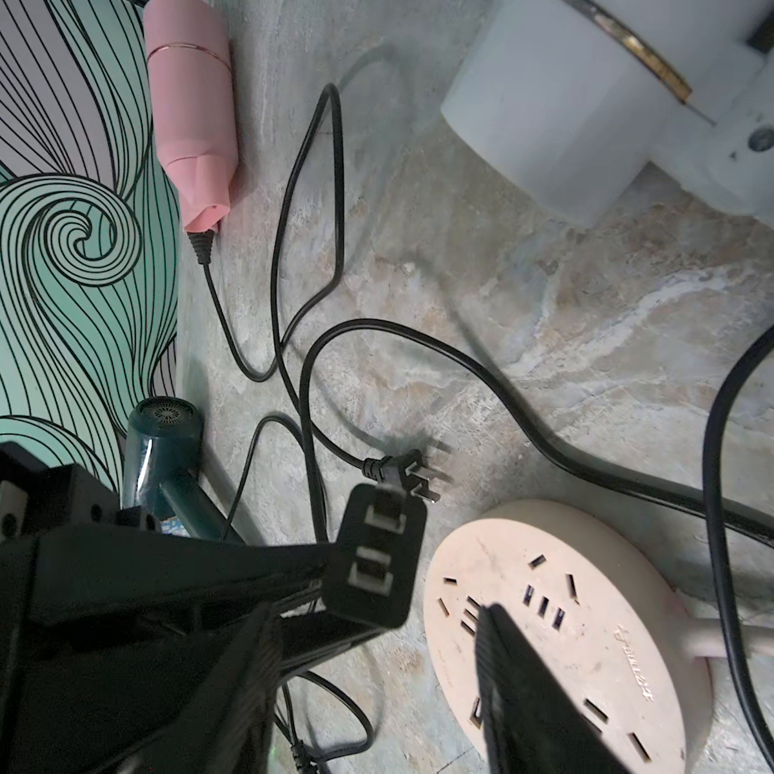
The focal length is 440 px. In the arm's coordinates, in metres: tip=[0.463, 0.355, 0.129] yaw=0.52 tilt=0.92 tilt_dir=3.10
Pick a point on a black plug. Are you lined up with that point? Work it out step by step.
Black plug: at (391, 469)
Where the gripper would land, going straight down: (579, 522)
Error right in the picture ≈ -0.097 m
Error up in the picture ≈ 0.004 m
Picture right, in the arm's axes = (cos(yaw), sin(yaw)) = (cos(0.52), sin(0.52)) = (0.868, 0.497)
Picture up, in the arm's axes = (-sin(yaw), cos(yaw)) = (-0.497, 0.868)
Move = error right · picture right + error up · picture up = -0.097 · (0.868, 0.497) + 0.004 · (-0.497, 0.868) = (-0.086, -0.045) m
New position = tip + move = (0.463, 0.355) + (-0.086, -0.045) = (0.377, 0.310) m
Distance to move = √((-0.086)² + (-0.045)²) = 0.097 m
Lined up (within 0.02 m)? 0.097 ≥ 0.02, so no
